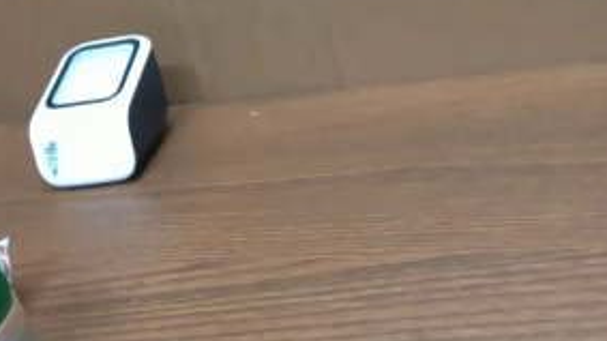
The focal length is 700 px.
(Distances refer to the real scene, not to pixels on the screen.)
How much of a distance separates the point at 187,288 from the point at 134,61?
0.245 m

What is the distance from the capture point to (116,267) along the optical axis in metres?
0.476

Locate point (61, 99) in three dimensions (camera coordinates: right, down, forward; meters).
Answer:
(-0.203, -0.060, 0.589)

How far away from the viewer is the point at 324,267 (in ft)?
1.391

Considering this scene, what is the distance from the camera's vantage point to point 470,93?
583 mm

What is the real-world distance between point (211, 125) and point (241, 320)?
0.280m

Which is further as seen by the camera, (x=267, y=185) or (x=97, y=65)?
(x=97, y=65)

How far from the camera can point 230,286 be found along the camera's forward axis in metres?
0.431

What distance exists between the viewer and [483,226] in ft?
1.390

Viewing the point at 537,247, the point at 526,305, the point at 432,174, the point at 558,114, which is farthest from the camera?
the point at 558,114

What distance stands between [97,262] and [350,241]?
178mm

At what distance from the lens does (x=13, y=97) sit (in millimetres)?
771

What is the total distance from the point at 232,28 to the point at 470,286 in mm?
374

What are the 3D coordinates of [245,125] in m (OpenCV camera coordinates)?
(-0.051, -0.041, 0.629)

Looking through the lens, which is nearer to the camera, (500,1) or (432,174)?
(432,174)

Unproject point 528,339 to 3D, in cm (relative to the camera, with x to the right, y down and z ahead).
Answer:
(10.9, 8.1, 33.9)

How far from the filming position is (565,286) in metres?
0.363

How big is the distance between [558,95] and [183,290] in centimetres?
32.5

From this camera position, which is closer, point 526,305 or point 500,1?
point 526,305

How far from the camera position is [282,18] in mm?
638

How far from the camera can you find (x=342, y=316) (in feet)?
1.263

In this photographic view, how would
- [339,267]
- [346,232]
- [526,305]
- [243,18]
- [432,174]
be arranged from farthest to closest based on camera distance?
[243,18]
[432,174]
[346,232]
[339,267]
[526,305]

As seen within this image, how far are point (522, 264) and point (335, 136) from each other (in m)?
0.224
